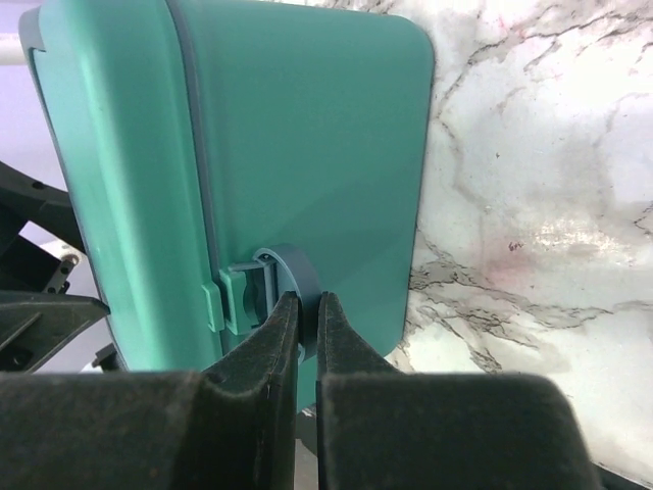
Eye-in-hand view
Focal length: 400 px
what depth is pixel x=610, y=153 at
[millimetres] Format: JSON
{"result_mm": 152}

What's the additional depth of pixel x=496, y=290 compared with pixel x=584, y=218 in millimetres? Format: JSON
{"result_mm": 42}

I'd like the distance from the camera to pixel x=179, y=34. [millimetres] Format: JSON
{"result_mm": 120}

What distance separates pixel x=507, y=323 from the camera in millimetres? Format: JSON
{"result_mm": 209}

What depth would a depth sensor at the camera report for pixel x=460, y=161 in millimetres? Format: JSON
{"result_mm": 204}

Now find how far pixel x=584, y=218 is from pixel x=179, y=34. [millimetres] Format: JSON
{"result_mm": 168}

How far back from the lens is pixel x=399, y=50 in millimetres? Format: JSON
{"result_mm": 178}

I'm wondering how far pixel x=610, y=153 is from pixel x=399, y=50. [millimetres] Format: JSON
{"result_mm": 96}

